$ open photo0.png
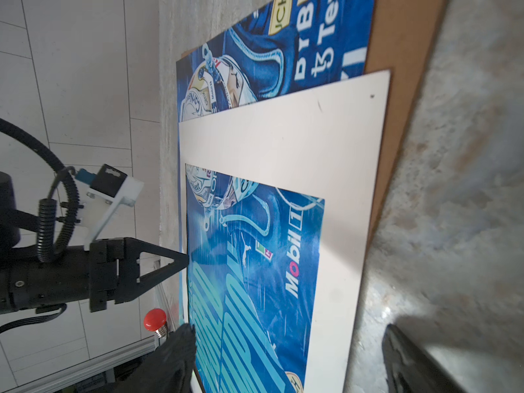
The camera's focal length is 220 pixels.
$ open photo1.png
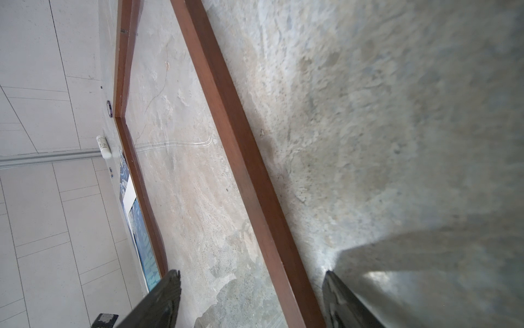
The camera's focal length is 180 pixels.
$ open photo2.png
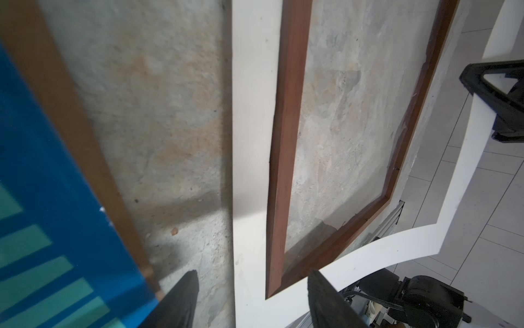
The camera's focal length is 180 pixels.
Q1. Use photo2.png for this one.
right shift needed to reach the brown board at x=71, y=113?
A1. no

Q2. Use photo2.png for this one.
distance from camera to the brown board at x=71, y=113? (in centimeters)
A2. The depth is 5.6 centimetres.

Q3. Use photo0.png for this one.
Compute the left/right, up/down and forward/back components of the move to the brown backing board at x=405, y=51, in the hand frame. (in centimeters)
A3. It needs 4.3 centimetres right, 10.0 centimetres up and 3.3 centimetres forward.

